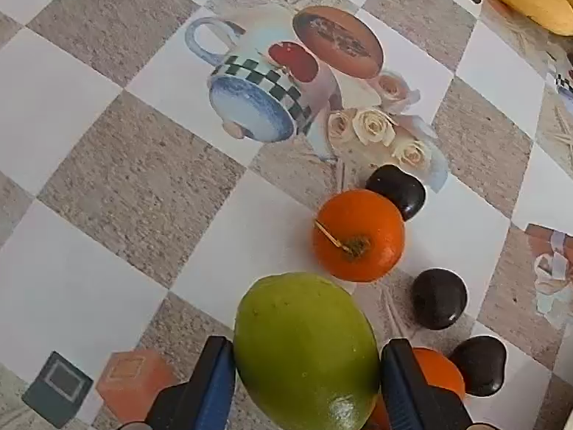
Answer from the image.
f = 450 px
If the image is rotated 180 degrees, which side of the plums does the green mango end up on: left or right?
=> right
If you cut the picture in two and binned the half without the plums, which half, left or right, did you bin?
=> left
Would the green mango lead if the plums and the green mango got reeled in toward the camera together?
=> yes
